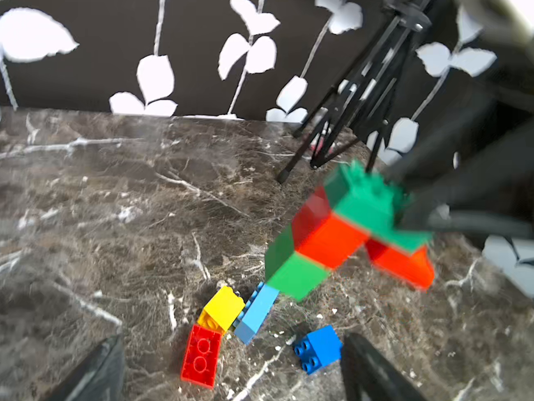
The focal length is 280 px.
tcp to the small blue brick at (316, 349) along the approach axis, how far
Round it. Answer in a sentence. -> The approach depth from the fingertips to the small blue brick at (316, 349) is about 13 cm.
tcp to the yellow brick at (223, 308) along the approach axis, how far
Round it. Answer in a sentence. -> The approach depth from the fingertips to the yellow brick at (223, 308) is about 15 cm.
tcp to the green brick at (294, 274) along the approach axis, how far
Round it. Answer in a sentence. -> The approach depth from the fingertips to the green brick at (294, 274) is about 9 cm.
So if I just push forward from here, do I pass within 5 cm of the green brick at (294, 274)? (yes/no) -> no
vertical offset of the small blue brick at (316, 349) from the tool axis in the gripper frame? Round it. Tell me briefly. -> Shift 19 cm down.
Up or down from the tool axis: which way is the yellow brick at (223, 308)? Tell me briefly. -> Shift down.
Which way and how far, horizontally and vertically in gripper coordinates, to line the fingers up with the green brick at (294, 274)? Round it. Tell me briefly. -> Shift 5 cm right and 5 cm down.
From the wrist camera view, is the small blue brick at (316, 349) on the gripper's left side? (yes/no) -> no
